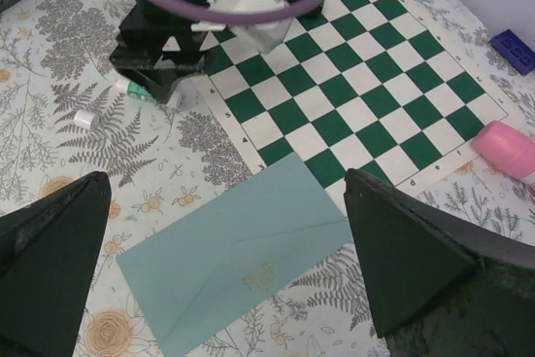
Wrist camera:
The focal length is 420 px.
Checking alignment with the teal envelope at (211, 265): does the arm go left or right?
left
the small white cylinder at (85, 119) less than 69 cm from the end effector fingertips
yes
Looking down the gripper's axis, how far ahead of the tips is the teal envelope at (211, 265)?
approximately 7.9 cm
